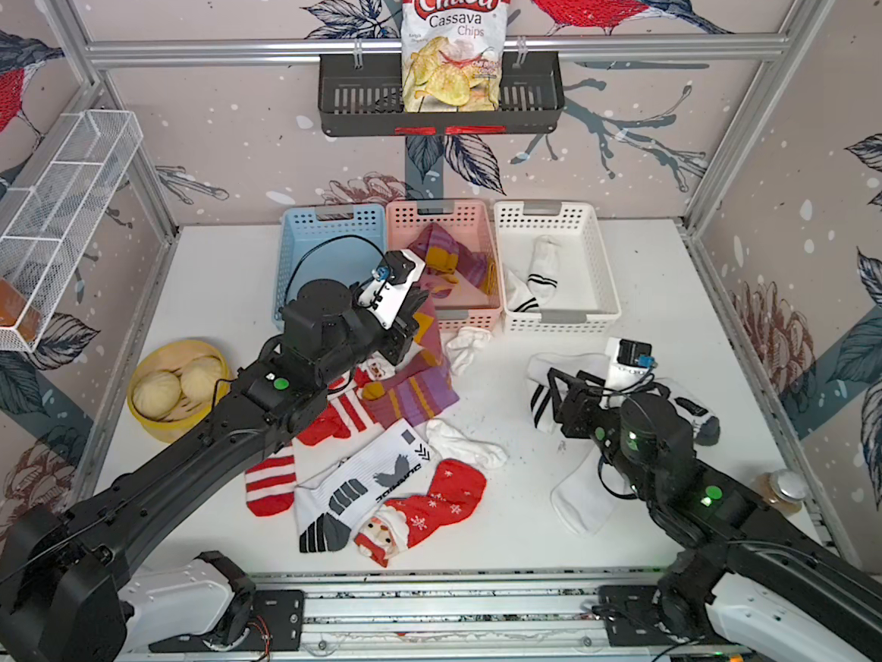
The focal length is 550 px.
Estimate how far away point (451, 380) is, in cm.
96.2
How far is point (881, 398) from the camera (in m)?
0.80
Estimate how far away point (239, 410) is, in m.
0.54
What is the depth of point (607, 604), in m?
0.75
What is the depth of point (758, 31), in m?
0.95
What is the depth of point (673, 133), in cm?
113.6
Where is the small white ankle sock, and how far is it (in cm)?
(444, 441), 88.9 cm
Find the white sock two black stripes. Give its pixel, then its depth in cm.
(544, 277), 110.3 cm
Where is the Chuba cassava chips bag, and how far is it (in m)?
(456, 4), 0.863 m
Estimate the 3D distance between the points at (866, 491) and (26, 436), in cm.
126.1
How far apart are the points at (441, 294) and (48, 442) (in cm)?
71.0
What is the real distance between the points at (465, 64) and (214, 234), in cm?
69.2
